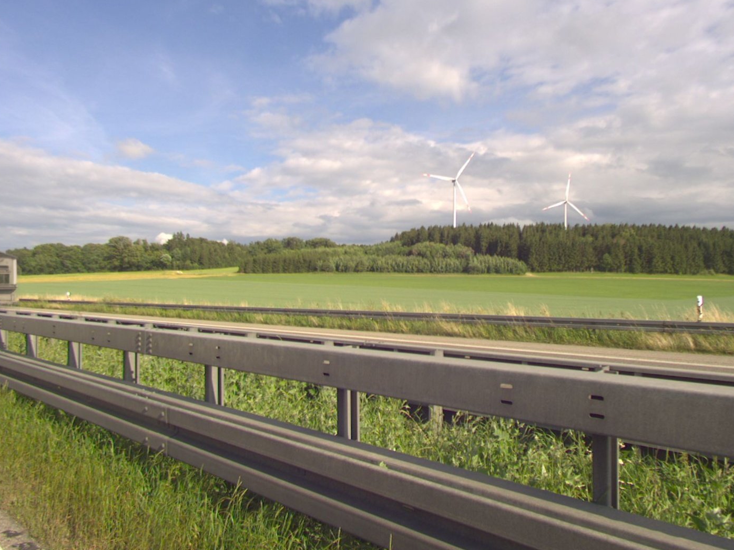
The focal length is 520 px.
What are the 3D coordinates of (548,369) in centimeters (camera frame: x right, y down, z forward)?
(362, 182, 1032)

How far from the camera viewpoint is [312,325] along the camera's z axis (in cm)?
2266

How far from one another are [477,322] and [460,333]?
66 centimetres

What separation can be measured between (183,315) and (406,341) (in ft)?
60.0

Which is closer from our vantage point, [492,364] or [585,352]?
[492,364]

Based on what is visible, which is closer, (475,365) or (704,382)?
(704,382)

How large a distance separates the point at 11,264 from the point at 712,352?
46.8m

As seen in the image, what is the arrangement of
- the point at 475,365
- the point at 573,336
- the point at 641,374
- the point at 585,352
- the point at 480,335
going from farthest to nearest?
the point at 480,335, the point at 573,336, the point at 585,352, the point at 475,365, the point at 641,374

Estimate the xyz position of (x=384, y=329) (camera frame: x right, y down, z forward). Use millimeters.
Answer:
(697, 2013, 20025)

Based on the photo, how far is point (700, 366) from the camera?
10209 millimetres

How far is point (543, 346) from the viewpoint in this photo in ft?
47.4

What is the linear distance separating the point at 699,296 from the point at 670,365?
3726 millimetres

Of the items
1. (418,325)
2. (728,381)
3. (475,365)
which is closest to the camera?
(728,381)

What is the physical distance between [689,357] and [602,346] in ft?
9.25

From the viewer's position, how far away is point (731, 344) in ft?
41.2

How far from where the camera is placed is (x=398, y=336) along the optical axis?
18.2m

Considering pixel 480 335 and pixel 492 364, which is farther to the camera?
pixel 480 335

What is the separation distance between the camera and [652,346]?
44.4ft

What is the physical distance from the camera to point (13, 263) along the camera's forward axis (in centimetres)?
4206

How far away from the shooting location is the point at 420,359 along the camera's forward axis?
12.0m

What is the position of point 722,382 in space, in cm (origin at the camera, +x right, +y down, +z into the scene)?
(598, 175, 866)

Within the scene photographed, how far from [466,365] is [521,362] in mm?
1326

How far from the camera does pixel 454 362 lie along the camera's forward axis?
37.9 feet
